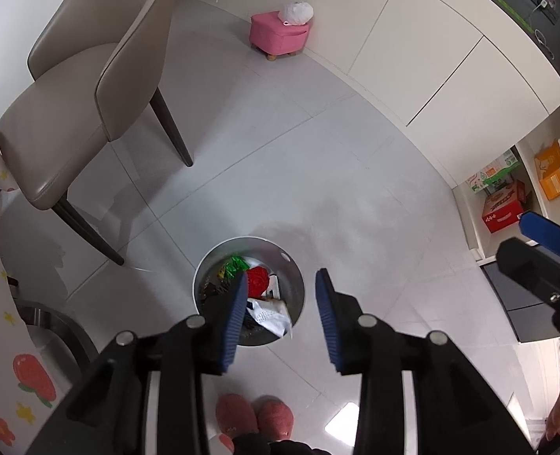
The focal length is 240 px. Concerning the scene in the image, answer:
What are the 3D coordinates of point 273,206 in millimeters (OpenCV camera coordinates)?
(-22, -71, 824)

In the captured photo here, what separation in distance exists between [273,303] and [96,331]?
23.67 inches

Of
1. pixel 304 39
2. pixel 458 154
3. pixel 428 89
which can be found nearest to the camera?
pixel 428 89

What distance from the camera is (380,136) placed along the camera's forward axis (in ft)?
3.506

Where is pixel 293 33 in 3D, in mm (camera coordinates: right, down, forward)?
(70, -1028, 971)

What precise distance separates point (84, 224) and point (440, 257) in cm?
128.5

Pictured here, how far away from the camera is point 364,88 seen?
1.119m

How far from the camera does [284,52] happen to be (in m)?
1.088

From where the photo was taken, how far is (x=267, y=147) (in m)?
0.901

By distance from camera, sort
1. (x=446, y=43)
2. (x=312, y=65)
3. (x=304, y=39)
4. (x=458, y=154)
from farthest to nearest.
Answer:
(x=312, y=65)
(x=304, y=39)
(x=458, y=154)
(x=446, y=43)

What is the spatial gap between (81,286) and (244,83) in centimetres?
111.5

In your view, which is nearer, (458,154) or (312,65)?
(458,154)

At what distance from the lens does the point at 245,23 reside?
4.095ft

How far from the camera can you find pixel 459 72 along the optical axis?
0.673m

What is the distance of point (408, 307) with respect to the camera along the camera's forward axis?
2.646ft

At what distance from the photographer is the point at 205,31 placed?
114.7cm

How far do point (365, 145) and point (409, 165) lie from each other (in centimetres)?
26.4

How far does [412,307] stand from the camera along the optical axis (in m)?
0.811

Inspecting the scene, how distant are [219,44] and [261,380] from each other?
1.671m

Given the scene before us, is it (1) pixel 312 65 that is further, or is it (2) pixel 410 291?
(1) pixel 312 65

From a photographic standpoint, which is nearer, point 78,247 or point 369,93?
point 78,247

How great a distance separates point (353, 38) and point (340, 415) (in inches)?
65.74

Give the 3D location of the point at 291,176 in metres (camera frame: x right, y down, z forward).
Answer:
(0.044, -0.188, 0.878)
